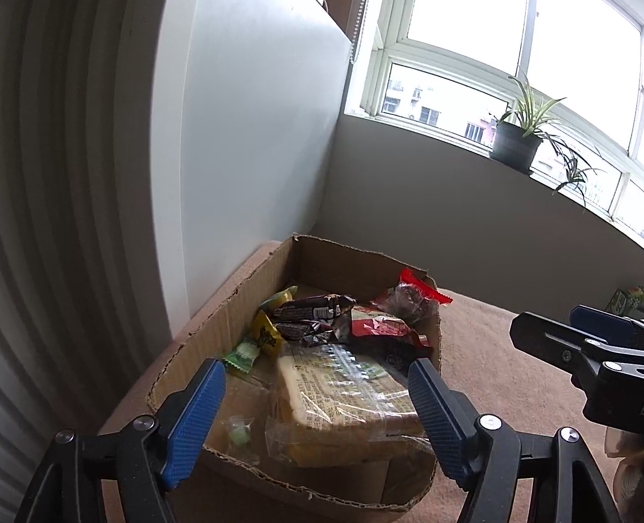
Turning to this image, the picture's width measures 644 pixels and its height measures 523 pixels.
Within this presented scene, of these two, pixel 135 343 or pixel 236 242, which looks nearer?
pixel 135 343

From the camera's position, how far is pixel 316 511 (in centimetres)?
12.5

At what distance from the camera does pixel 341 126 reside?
29.39 inches

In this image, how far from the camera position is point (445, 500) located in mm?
157

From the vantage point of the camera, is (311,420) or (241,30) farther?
(241,30)

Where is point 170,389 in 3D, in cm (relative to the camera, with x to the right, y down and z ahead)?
(-9.5, 7.9, 15.8)

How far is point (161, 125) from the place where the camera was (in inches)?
6.55

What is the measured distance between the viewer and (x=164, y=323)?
0.796 ft

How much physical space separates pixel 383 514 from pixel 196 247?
0.269 m

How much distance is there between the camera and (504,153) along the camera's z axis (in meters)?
0.685

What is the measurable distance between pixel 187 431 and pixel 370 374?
14.5 cm

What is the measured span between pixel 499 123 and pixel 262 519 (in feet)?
3.070

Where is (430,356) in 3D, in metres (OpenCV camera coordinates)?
(0.089, 0.076, 0.226)

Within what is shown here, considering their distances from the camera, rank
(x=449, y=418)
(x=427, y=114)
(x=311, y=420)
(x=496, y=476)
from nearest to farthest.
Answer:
(x=496, y=476), (x=449, y=418), (x=311, y=420), (x=427, y=114)

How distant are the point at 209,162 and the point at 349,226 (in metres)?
0.639

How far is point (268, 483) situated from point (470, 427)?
104 mm

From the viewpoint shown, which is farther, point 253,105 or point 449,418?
point 253,105

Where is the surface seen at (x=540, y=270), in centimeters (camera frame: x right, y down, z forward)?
(69.2, 1.7, 76.3)

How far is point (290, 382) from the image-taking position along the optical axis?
0.161 meters

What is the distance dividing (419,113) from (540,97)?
71.3 centimetres

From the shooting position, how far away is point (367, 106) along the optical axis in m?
1.326

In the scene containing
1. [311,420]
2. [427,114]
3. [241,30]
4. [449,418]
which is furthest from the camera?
[427,114]

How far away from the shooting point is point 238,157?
309 millimetres
